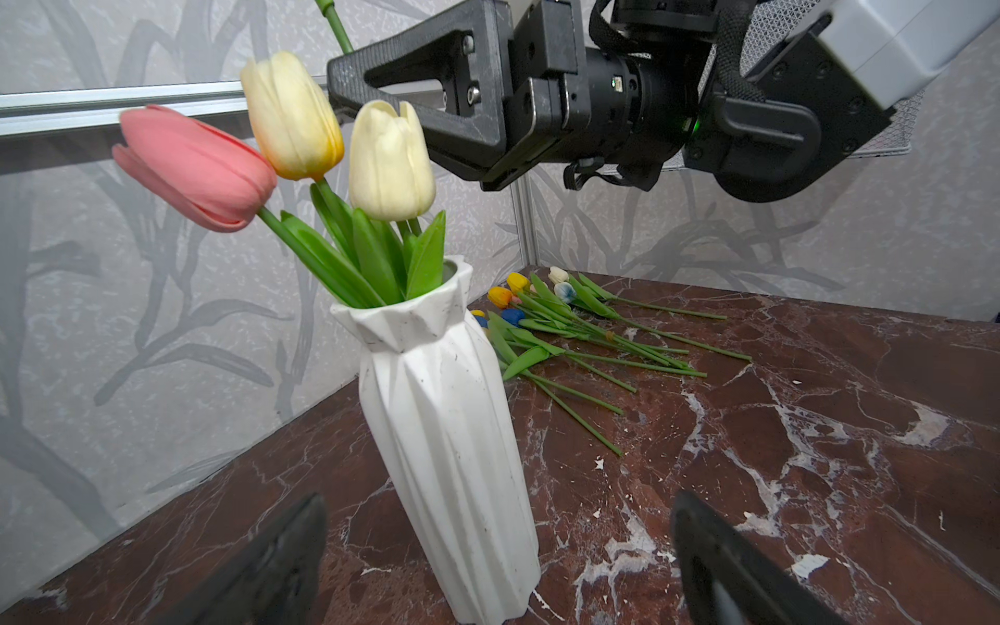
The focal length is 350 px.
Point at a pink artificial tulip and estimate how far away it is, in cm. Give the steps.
Pixel: (192, 163)
Edges: (166, 201), (213, 127)
Apparent size = √((213 - 166)² + (201 - 127)²) = 88 px
Physical size ≈ 3.1 cm
Distance = focal length · physical size / apparent size = 350 · 3.1 / 88 = 12.3 cm
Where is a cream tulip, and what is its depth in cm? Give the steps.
Pixel: (394, 187)
Edges: (392, 107), (392, 220)
Apparent size = 220 - 107 = 113 px
Physical size ≈ 4.4 cm
Distance = focal length · physical size / apparent size = 350 · 4.4 / 113 = 13.6 cm
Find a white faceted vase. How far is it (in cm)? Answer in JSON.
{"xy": [432, 385], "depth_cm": 16.8}
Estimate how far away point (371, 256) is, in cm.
15.1
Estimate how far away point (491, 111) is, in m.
0.162
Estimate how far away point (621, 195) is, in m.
0.701
